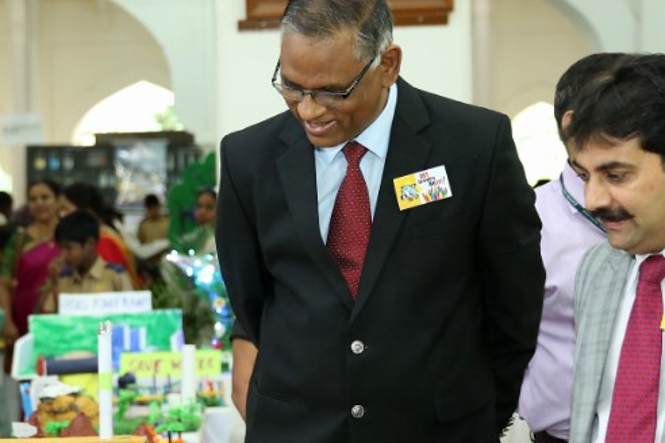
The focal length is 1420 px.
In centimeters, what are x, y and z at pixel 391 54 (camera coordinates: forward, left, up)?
(253, -10, 29)

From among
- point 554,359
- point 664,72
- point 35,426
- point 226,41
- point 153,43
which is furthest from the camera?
point 153,43

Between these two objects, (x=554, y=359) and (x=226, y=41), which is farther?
(x=226, y=41)

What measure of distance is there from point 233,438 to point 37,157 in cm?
1026

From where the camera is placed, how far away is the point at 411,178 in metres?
2.50

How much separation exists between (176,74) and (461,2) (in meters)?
8.04

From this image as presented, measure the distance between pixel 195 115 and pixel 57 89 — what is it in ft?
20.4

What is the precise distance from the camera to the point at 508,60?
19409 mm

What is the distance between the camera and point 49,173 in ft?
50.0

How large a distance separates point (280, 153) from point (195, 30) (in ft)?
38.3

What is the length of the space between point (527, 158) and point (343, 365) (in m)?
18.5

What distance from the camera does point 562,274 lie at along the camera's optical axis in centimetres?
313

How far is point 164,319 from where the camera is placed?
17.1 ft

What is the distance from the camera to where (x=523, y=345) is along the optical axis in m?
2.61

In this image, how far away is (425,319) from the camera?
8.19 feet

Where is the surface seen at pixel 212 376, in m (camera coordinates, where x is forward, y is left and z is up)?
(5.09, 0.43, -0.56)

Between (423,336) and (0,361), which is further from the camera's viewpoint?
(0,361)

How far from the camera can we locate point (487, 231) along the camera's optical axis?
2.55 m

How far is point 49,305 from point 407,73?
2143 mm

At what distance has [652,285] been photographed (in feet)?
7.46

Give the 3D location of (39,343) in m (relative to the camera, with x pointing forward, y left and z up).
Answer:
(5.02, 1.05, -0.44)

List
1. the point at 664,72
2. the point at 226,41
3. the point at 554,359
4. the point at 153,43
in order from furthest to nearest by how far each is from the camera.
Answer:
the point at 153,43, the point at 226,41, the point at 554,359, the point at 664,72

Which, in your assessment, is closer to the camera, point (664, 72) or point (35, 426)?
point (664, 72)
